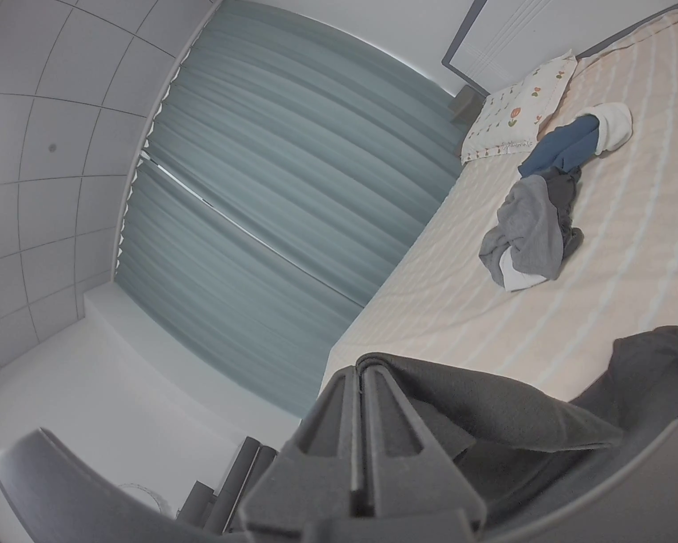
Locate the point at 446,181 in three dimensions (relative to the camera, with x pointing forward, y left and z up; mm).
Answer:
(1433, -758, 627)

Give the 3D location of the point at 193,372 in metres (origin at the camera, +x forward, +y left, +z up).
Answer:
(2.176, 1.569, -1.106)

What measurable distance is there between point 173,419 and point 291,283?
1.960 metres

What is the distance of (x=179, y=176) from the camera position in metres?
1.688

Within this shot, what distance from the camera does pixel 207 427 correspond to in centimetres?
199.5

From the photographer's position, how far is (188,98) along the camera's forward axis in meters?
1.456

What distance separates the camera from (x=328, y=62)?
126.4 cm

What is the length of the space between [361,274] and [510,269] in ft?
4.468

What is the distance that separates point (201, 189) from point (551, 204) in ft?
7.076

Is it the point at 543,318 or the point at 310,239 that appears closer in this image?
the point at 543,318

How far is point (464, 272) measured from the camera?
62.9 centimetres

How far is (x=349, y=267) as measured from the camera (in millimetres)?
1741

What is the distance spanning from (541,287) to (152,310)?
3198mm

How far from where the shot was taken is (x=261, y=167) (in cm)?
157.9

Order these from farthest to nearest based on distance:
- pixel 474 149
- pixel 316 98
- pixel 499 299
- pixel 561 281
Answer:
pixel 316 98 > pixel 474 149 > pixel 499 299 > pixel 561 281

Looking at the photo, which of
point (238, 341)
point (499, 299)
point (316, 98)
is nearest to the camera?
point (499, 299)

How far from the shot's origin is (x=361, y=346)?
44.00 inches

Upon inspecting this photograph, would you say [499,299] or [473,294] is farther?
[473,294]

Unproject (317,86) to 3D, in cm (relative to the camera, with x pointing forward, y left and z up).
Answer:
(133.5, 17.3, 130.8)

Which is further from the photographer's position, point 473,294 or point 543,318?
point 473,294

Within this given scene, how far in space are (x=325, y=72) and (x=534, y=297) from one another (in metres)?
1.813

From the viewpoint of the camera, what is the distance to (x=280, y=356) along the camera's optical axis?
2.131 m

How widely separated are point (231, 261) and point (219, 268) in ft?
0.504
